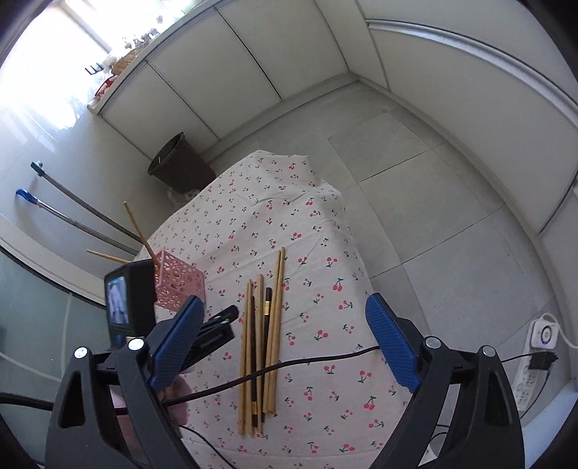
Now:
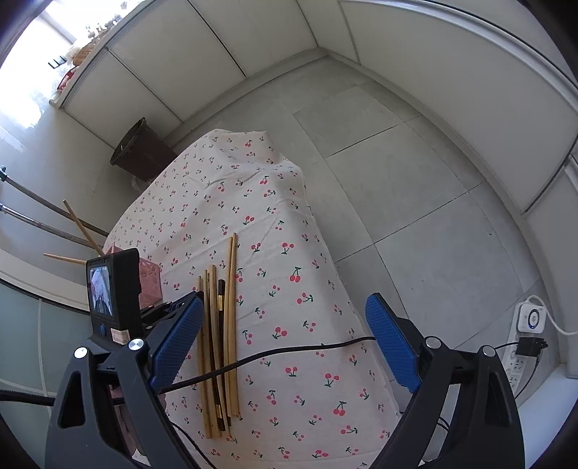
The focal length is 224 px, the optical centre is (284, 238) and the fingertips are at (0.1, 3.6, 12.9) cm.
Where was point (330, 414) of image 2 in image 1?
[360, 408]
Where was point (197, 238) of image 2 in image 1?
[245, 250]
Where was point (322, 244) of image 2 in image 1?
[360, 260]
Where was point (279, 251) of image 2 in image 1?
[323, 264]
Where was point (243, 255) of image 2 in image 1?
[290, 267]
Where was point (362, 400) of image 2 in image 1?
[390, 396]
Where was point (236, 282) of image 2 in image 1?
[283, 290]
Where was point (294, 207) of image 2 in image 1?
[337, 227]
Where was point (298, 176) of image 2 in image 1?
[338, 199]
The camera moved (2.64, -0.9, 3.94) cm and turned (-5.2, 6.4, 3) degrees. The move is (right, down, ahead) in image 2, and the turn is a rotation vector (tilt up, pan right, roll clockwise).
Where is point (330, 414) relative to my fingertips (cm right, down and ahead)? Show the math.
In image 1: (360, 408)
Lens distortion: large, but it mostly cancels out here
With the camera's turn undone = (360, 408) rotated by (5.2, -6.4, -3) degrees = (337, 370)
Parallax in y = 370 - 414 = -44 px
Pixels from centre = 370 - 238 = 132 px
Depth = (focal length * move down - pixels from centre * move ahead) / parallax = (224 * (-0.9) - 132 * 3.94) / (-44) = (-201.6 - 520.08) / (-44) = -721.68 / (-44) = 16.4 cm
Right of the camera: about 4.4 cm
Down from the camera: about 17.2 cm
Offset = (right, down, depth) - fingertips = (4.4, 17.2, 16.4) - (0.1, 3.6, 12.9) = (4.3, 13.6, 3.5) cm
Is that point where the fingertips would close? no
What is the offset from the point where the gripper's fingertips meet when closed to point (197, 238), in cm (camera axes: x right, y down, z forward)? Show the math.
In image 1: (245, 250)
Lens distortion: too large to triangulate
Depth by eye: about 32.7 cm
Right of the camera: about -13.6 cm
Down from the camera: about 0.0 cm
Offset = (right, down, depth) - fingertips = (-13.6, 0.0, 32.7) - (0.1, 3.6, 12.9) = (-13.7, -3.6, 19.8) cm
Is that point where the fingertips would close? no
